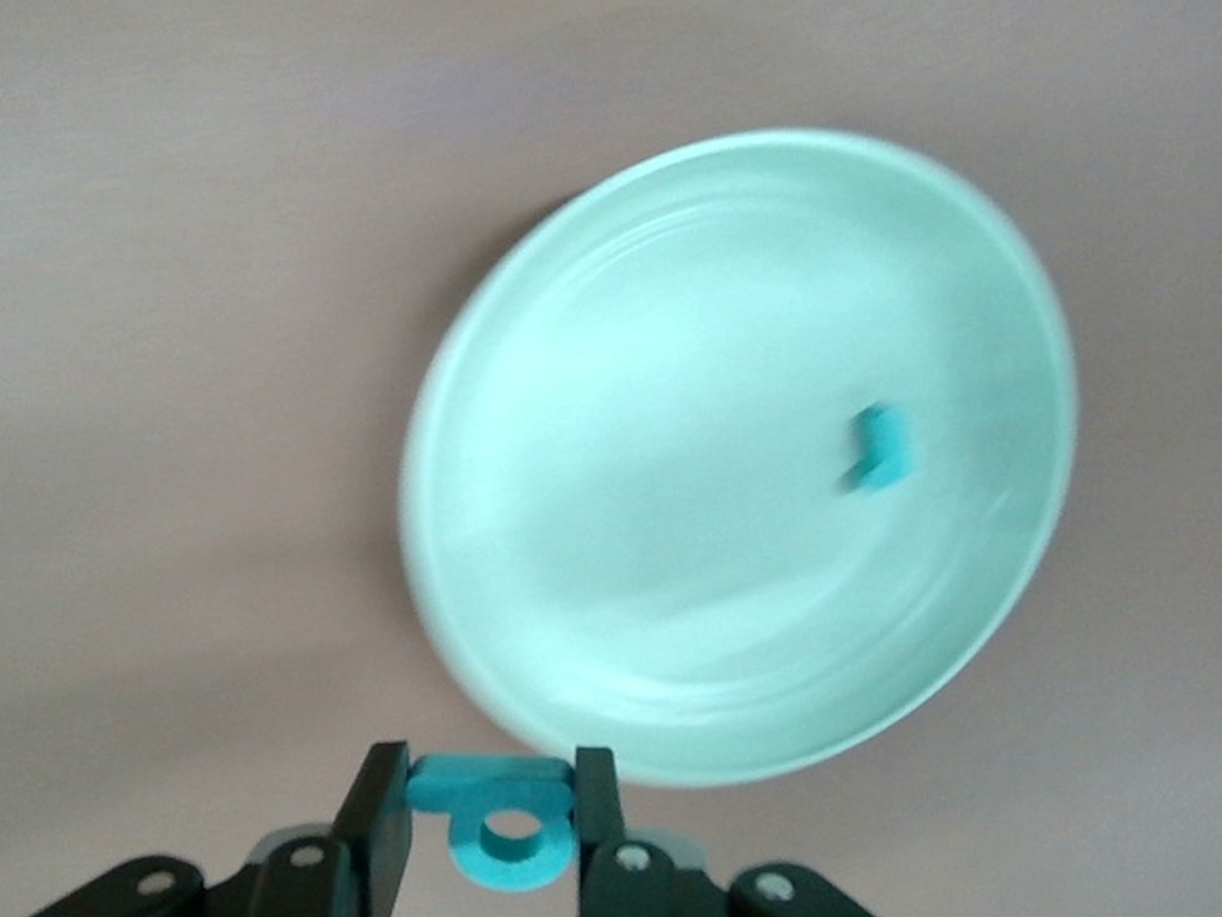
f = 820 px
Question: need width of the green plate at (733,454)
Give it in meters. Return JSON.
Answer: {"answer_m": 0.202}

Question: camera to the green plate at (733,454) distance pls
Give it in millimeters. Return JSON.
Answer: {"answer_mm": 256}

